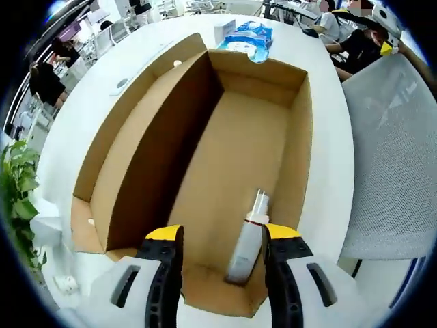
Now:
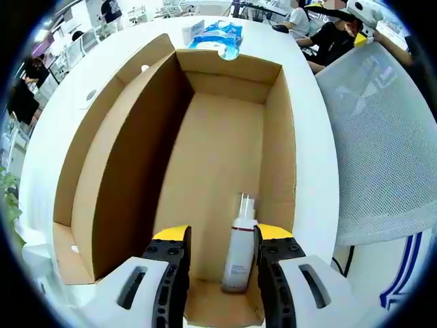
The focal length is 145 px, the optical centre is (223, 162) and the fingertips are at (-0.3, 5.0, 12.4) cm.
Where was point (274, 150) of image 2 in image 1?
[292, 153]
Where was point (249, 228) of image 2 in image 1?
[260, 223]
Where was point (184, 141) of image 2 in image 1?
[209, 136]
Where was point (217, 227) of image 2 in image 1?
[231, 217]
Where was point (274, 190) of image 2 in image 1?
[289, 191]
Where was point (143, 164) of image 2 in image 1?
[169, 152]
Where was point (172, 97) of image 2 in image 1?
[202, 93]
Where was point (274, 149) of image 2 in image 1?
[292, 152]
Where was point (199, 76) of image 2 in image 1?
[229, 75]
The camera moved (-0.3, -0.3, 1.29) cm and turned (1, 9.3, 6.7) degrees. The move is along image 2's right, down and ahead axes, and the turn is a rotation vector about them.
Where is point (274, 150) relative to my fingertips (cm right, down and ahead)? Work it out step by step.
Same point in image 1: (292, 153)
Lens distortion: too large to triangulate
Estimated depth ≈ 15.7 cm
Right of the camera ≈ 5.7 cm
Down from the camera ≈ -1.4 cm
Offset = (right, down, depth) - fingertips = (5.7, -1.4, 15.7) - (-0.3, 5.0, 12.4) = (6.0, -6.4, 3.3) cm
Between the fingers? no
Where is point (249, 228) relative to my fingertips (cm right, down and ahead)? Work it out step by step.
Same point in image 1: (260, 223)
Lens distortion: small
Without the rotation = (260, 223) rotated by (-1, -9.3, -6.7) degrees = (243, 221)
Disparity in y = 221 - 228 = -7 px, too small to triangulate
Estimated depth ≈ 14.2 cm
Right of the camera ≈ 2.8 cm
Down from the camera ≈ 7.0 cm
Offset = (right, down, depth) - fingertips = (2.8, 7.0, 14.2) - (-0.3, 5.0, 12.4) = (3.1, 2.0, 1.8) cm
Between the fingers? no
